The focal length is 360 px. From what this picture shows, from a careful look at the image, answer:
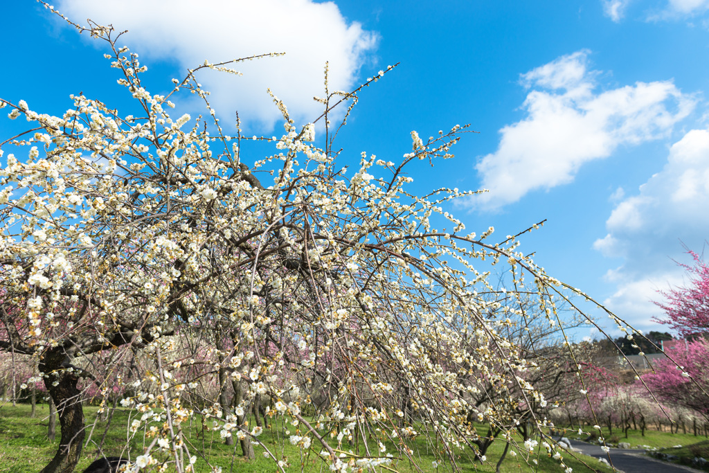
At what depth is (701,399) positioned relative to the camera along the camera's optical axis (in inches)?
444

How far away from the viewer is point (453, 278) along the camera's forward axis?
3.07 meters

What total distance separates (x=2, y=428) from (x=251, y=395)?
13.5 m

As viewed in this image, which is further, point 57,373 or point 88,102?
point 57,373

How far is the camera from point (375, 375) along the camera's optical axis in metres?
2.54

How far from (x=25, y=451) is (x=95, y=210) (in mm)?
9322

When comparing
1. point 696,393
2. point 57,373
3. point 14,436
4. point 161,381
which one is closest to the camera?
point 161,381

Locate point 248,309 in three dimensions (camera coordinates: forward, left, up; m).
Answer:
(2.39, 0.70, -0.48)

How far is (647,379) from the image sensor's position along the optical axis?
15.9 meters

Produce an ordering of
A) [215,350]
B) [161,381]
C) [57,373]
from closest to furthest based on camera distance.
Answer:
[161,381]
[215,350]
[57,373]

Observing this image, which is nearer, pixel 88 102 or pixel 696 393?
pixel 88 102

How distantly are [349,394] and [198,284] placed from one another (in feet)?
5.67

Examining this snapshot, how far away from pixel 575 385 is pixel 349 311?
13.3 metres

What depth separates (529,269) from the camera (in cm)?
251

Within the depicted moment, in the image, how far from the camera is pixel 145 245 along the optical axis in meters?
3.12

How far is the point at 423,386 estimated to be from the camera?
10.3 feet

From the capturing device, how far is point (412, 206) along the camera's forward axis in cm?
376

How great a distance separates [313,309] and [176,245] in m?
1.12

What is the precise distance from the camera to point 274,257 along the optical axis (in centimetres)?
395

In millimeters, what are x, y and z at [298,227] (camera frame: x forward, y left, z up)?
(3092, 480, 77)

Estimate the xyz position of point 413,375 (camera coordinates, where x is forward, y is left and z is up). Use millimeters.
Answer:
(3053, -497, -1164)

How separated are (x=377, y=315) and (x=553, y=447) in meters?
1.51
